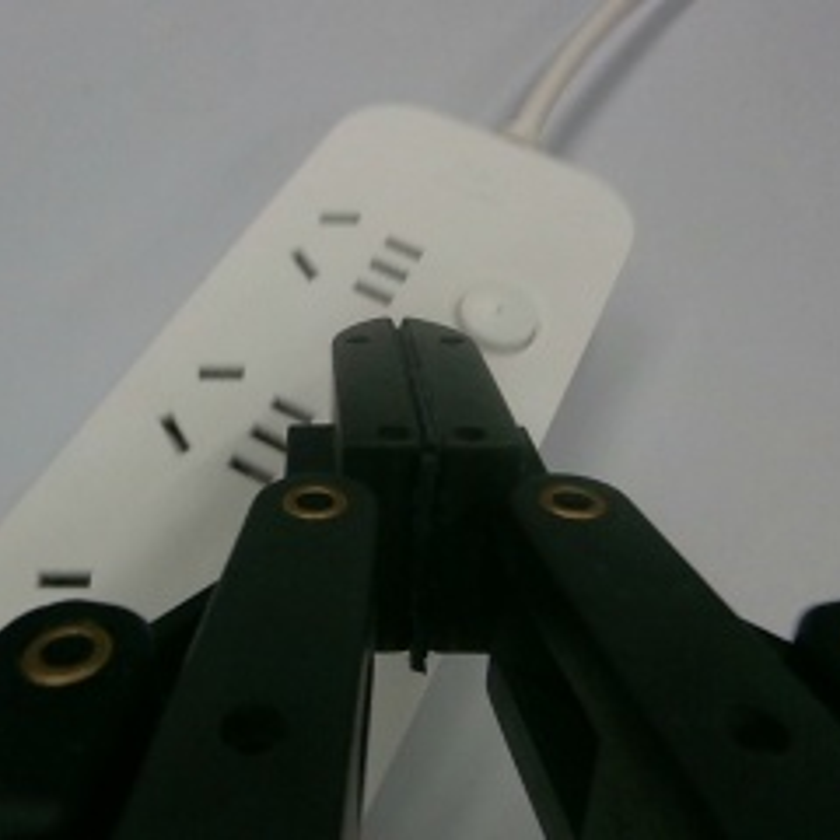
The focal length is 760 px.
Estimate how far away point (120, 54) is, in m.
0.223
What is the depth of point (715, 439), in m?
0.166
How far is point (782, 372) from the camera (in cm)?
17.6
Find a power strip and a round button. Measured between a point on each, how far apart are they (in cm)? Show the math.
Power strip: at (428, 222), depth ≈ 15.2 cm
Round button: at (495, 309), depth ≈ 14.1 cm
Gap across the image ≈ 2.2 cm
Depth gap = 15.2 - 14.1 = 1.1 cm
Distance = √(gap across the image² + depth gap²) = √(2.2² + 1.1²) = 2.5 cm
